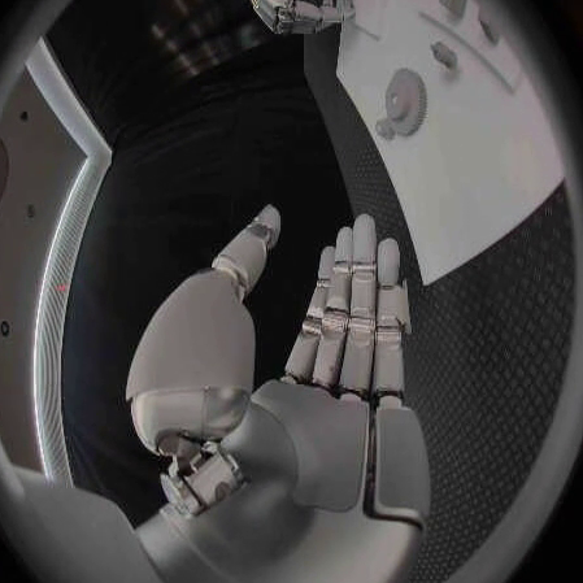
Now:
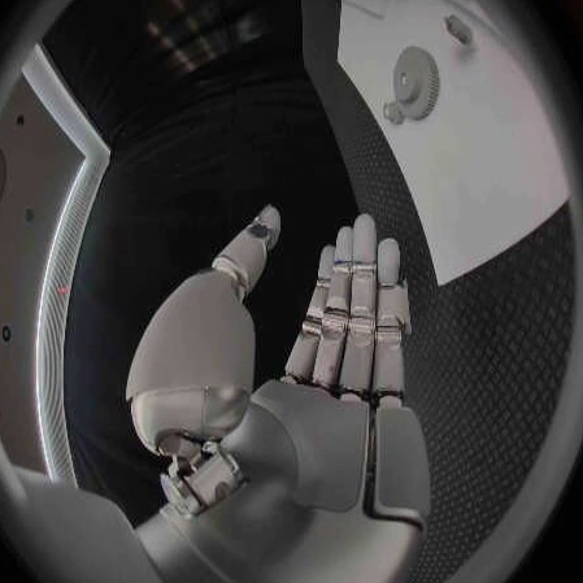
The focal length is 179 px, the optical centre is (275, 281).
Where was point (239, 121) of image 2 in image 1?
[240, 126]
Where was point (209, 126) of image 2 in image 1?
[210, 130]
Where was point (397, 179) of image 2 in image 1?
[388, 189]
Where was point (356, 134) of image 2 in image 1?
[352, 145]
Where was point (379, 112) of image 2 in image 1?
[373, 127]
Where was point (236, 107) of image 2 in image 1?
[237, 112]
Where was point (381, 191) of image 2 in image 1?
[374, 199]
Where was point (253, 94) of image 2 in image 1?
[254, 99]
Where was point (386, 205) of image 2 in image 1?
[378, 212]
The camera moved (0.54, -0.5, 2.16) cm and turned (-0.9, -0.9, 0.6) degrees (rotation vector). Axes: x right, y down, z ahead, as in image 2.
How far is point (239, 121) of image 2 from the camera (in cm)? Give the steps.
In image 1: (240, 126)
Lens distortion: too large to triangulate
Estimated depth ≈ 84.3 cm
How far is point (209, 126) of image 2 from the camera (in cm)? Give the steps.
In image 1: (210, 130)
Lens distortion: too large to triangulate
Estimated depth ≈ 85.7 cm
